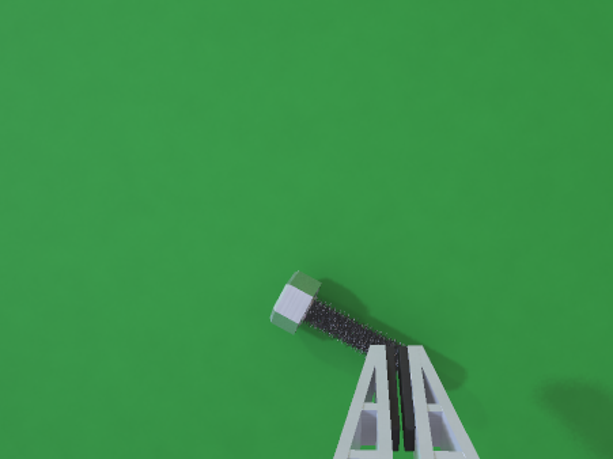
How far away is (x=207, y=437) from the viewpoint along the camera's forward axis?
0.21m

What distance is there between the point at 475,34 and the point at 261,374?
101mm

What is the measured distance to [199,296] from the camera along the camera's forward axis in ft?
0.71

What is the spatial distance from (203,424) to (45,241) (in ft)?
0.20

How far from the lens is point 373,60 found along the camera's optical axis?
0.706 ft

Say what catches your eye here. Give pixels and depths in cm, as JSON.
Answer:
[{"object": "bolt", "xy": [322, 318], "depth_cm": 20.5}]

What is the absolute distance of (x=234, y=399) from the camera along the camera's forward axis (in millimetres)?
215

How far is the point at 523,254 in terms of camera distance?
210 mm

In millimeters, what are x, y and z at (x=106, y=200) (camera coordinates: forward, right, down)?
(219, -50, -7)

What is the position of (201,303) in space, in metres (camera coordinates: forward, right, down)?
(0.216, -0.026, 0.019)

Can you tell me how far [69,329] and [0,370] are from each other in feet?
0.07

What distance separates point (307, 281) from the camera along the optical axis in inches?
8.11

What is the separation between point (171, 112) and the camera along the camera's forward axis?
0.22 m

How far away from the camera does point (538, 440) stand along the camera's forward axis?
0.21 metres

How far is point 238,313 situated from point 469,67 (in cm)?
8.5
